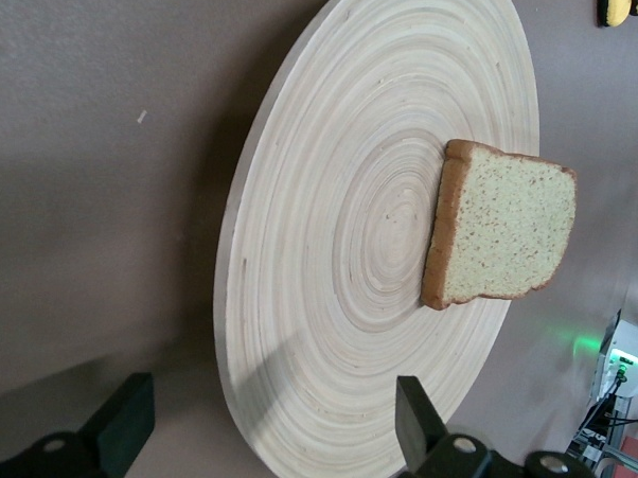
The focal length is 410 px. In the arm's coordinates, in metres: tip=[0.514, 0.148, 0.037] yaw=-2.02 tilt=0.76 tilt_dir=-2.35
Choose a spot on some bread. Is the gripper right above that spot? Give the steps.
Bread: pixel (504, 212)
Going straight down, the gripper lands at: (263, 373)
Gap right in the picture: about 0.212 m
Gap up in the picture: about 0.028 m
Picture right, in the arm's axes = (cos(yaw), sin(yaw)) = (cos(-2.02), sin(-2.02)) = (-0.434, -0.901)
Picture up, in the arm's axes = (-sin(yaw), cos(yaw)) = (0.901, -0.434)
Move = gap right * picture right + gap up * picture up = 0.212 * (-0.434, -0.901) + 0.028 * (0.901, -0.434) = (-0.067, -0.203) m
Goal = tip + move = (0.514, 0.148) + (-0.067, -0.203) = (0.447, -0.055) m
Length of the move = sqrt((-0.067)^2 + (-0.203)^2) = 0.214 m
Lined up (within 0.02 m)? 0.214 >= 0.02, so no
